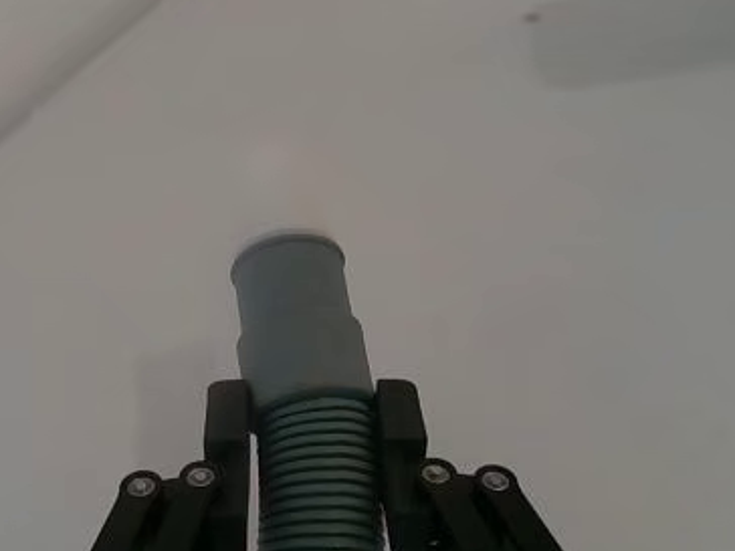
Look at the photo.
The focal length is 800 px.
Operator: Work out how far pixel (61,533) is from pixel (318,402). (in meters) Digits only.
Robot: 0.085
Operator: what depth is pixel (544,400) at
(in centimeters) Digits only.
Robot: 20.8
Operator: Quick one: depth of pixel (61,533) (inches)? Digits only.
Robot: 7.5
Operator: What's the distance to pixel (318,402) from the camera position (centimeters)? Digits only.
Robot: 15.8
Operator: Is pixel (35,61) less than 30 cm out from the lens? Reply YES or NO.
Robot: NO
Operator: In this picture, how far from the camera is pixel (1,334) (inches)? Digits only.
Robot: 9.3
